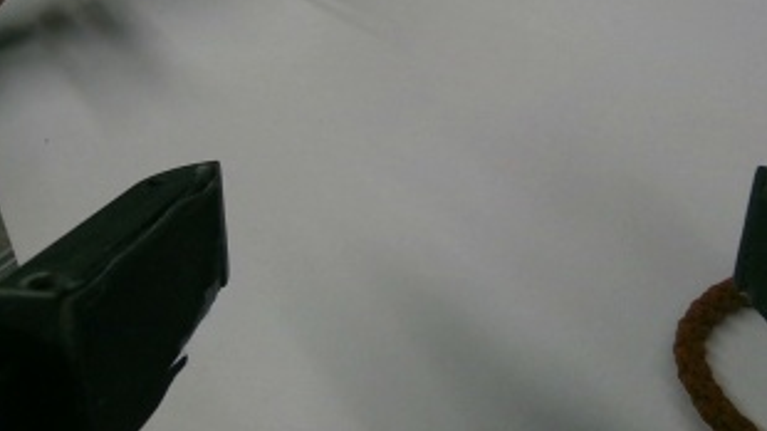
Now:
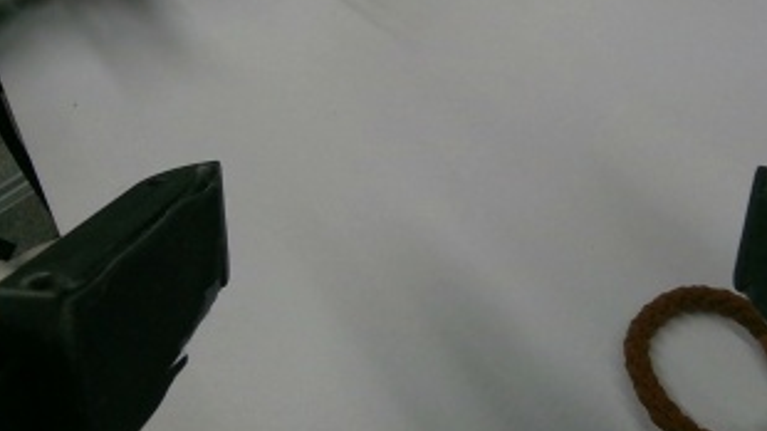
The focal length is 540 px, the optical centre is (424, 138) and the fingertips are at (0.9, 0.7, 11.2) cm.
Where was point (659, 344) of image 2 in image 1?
[715, 347]
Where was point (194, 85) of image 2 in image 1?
[173, 108]
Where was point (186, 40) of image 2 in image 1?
[166, 64]
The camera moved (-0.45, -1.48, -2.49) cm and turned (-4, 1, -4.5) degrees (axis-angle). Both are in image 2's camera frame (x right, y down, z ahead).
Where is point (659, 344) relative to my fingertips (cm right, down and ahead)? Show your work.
Match in image 1: (715, 347)
Lens distortion: small
With the camera's turn undone = (715, 347) rotated by (4, -1, 4.5) degrees = (681, 324)
Shift in x = 681 - 659 = 22 px
Pixels from centre = 681 - 424 = 257 px
Depth = (focal length · move right - pixels from centre · move ahead) / shift = (540 · (-0.45) - 257 · (-2.49)) / 22 = (-243 - (-639.93)) / 22 = 396.93 / 22 = 18.0 cm
Right of the camera = (x - centre x) · depth / focal length = (659 - 424) · 18.0 / 540 = 7.8 cm
Down from the camera = (y - centre y) · depth / focal length = (344 - 138) · 18.0 / 540 = 6.9 cm
From the fingertips = (right, down, depth) - fingertips = (7.8, 6.9, 18.0) - (0.9, 0.7, 11.2) = (6.9, 6.2, 6.8) cm
Would closing now pinch that exact spot? no
